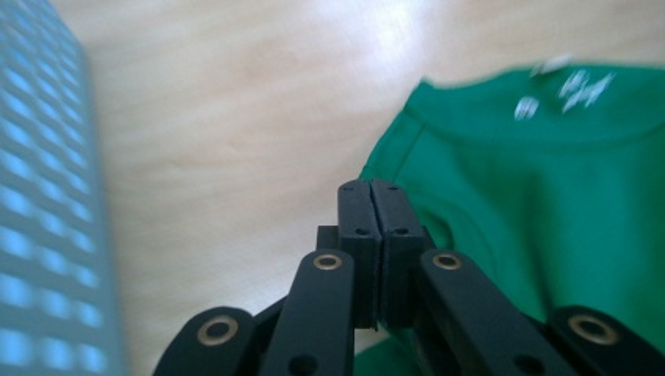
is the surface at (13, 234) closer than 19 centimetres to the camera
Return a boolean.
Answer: True
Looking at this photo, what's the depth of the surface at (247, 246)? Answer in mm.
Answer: 150 millimetres.
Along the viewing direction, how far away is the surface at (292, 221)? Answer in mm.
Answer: 155 millimetres.
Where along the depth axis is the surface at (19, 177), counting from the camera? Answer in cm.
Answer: 11.0 centimetres.
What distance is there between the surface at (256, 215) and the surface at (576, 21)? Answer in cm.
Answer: 23.4 centimetres.
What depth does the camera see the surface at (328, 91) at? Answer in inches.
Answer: 7.7 inches.
